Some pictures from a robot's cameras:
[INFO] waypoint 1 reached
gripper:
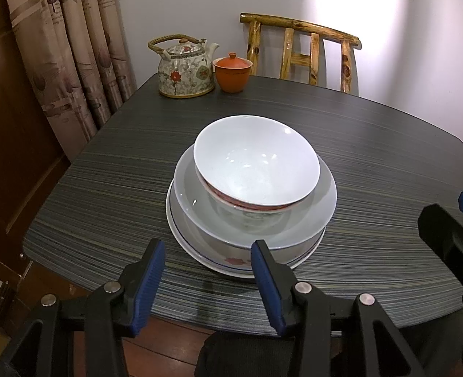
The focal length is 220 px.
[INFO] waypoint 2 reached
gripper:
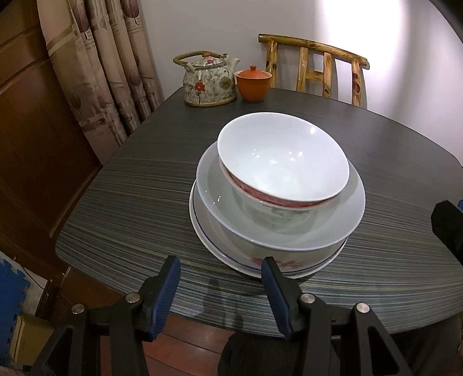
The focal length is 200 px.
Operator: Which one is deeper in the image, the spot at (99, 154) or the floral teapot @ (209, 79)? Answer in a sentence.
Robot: Between the floral teapot @ (209, 79) and the spot at (99, 154), the more distant from the lens is the spot at (99, 154).
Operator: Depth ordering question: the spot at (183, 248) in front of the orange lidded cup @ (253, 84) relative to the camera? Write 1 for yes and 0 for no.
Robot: 1
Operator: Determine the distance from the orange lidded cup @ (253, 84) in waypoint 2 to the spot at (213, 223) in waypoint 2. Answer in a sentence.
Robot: Taking depth into account, the orange lidded cup @ (253, 84) in waypoint 2 and the spot at (213, 223) in waypoint 2 are 350 mm apart.
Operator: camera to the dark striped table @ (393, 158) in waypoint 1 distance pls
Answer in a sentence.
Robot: The dark striped table @ (393, 158) in waypoint 1 is at a depth of 362 mm.
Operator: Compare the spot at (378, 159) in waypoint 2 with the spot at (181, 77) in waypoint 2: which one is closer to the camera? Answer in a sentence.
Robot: Of the spot at (378, 159) in waypoint 2 and the spot at (181, 77) in waypoint 2, the lower depth value goes to the spot at (378, 159) in waypoint 2.
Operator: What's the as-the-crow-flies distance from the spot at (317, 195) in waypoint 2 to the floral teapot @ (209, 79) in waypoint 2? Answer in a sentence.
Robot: The vector from the spot at (317, 195) in waypoint 2 to the floral teapot @ (209, 79) in waypoint 2 has a length of 364 mm.
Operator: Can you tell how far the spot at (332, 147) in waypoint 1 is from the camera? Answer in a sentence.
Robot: Seen from the camera, the spot at (332, 147) in waypoint 1 lies at a depth of 364 mm.
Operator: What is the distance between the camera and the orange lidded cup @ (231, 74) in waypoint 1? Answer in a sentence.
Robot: The distance between the lens and the orange lidded cup @ (231, 74) in waypoint 1 is 424 mm.
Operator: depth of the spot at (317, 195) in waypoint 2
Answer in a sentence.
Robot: Seen from the camera, the spot at (317, 195) in waypoint 2 lies at a depth of 130 mm.
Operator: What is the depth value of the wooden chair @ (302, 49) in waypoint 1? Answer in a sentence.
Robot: The distance from the camera to the wooden chair @ (302, 49) in waypoint 1 comes out to 605 mm.
